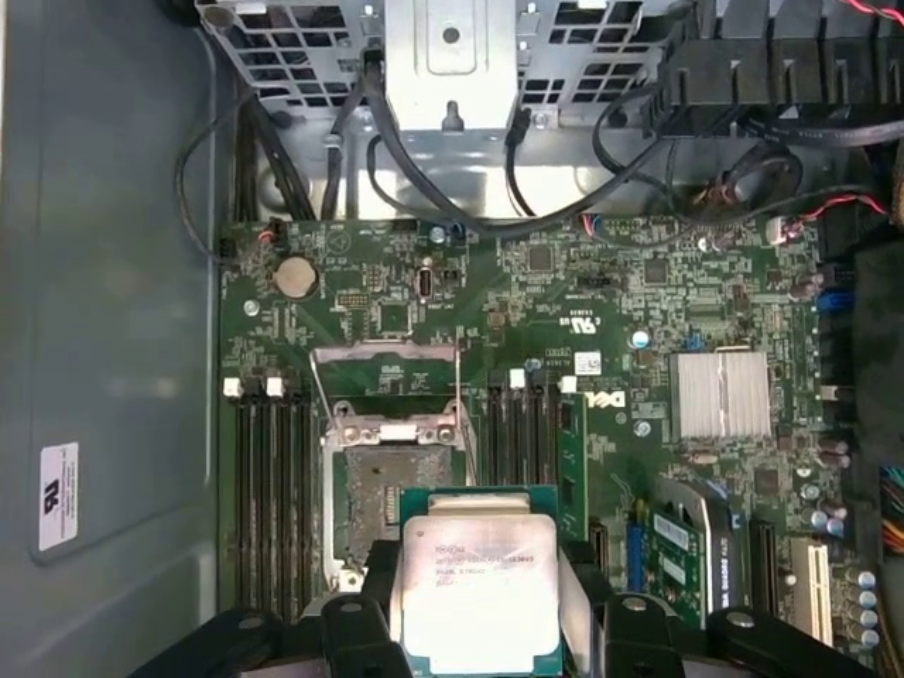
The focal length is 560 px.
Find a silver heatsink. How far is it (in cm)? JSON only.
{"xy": [721, 397], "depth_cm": 26.8}
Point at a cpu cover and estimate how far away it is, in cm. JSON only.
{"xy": [387, 352], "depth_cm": 27.9}
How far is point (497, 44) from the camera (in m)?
0.206
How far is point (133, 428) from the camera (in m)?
0.208
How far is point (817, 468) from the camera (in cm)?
27.5
